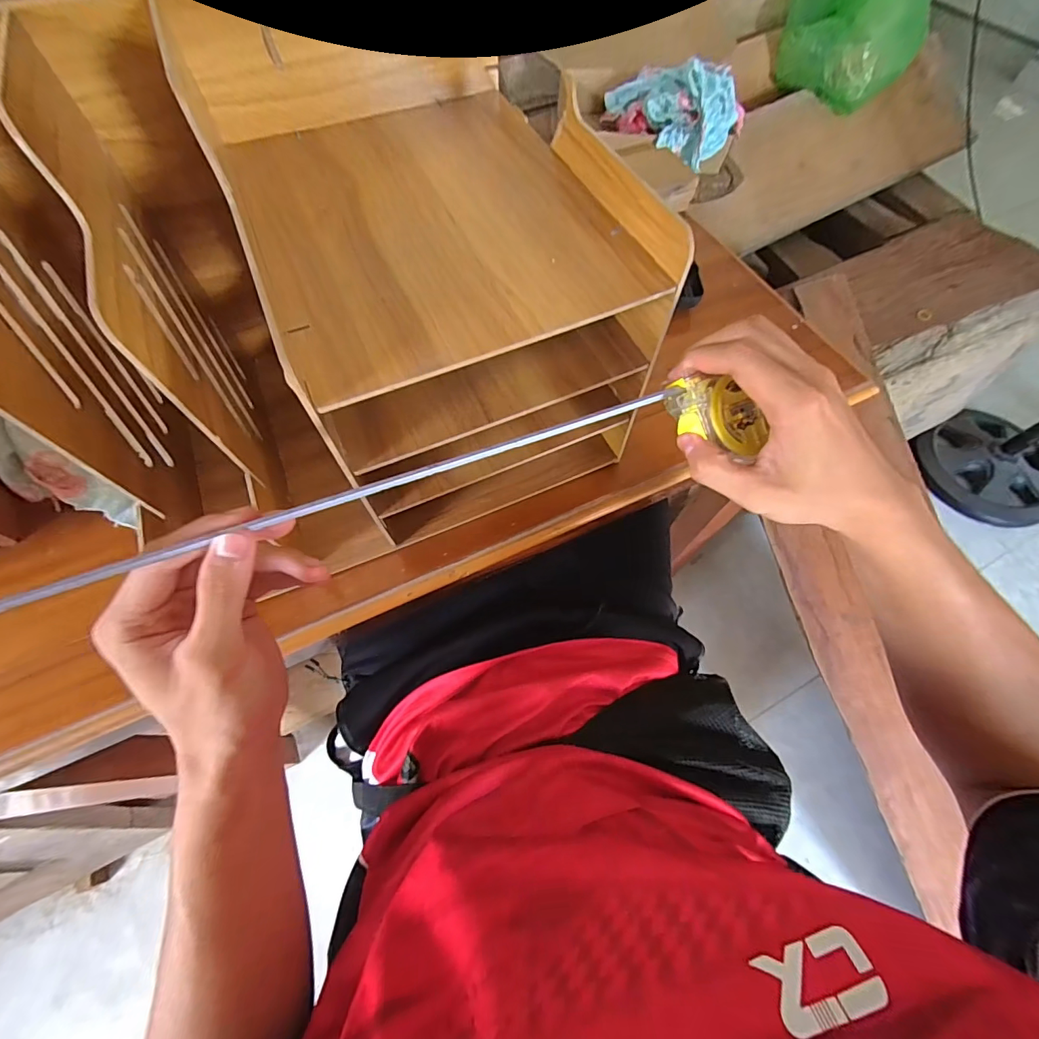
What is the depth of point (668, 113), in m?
0.773
